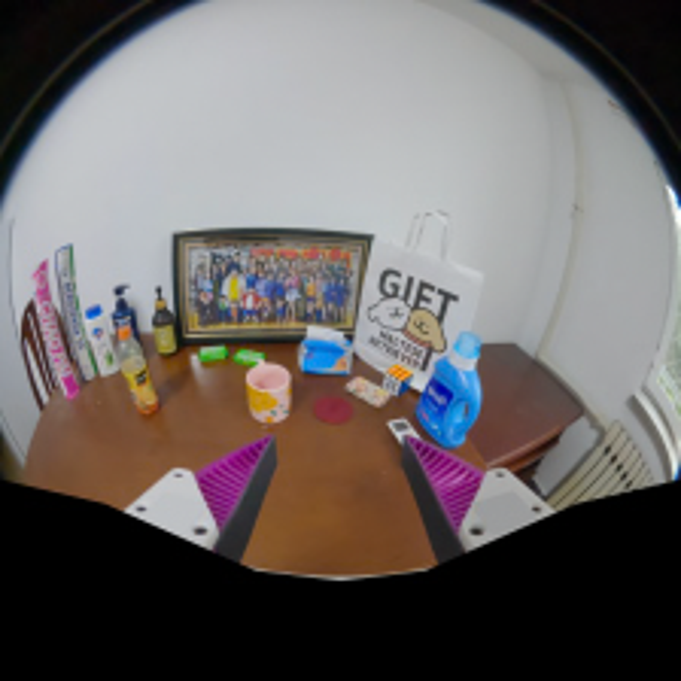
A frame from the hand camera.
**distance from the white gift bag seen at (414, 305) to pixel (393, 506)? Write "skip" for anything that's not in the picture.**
18.1 in

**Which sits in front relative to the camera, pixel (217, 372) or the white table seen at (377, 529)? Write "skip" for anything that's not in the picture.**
skip

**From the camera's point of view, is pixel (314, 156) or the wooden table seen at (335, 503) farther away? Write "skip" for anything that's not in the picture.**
pixel (314, 156)

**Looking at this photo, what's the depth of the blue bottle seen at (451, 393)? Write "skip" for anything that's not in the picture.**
19.7 in

